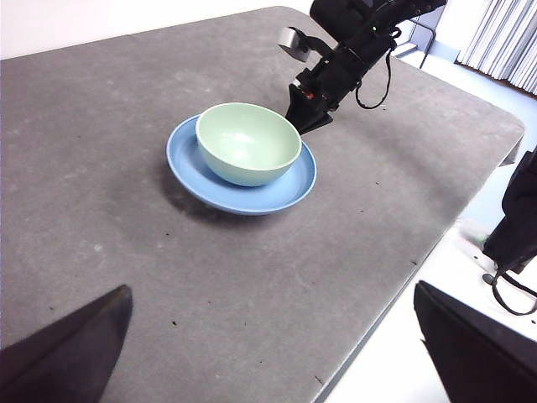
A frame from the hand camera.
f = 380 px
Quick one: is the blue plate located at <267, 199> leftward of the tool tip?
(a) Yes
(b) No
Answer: a
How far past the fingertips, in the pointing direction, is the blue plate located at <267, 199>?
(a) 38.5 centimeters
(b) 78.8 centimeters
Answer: a
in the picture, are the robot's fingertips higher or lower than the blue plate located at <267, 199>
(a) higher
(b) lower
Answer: b
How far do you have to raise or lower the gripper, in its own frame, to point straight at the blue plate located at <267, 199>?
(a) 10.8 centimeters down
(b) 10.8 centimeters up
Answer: a
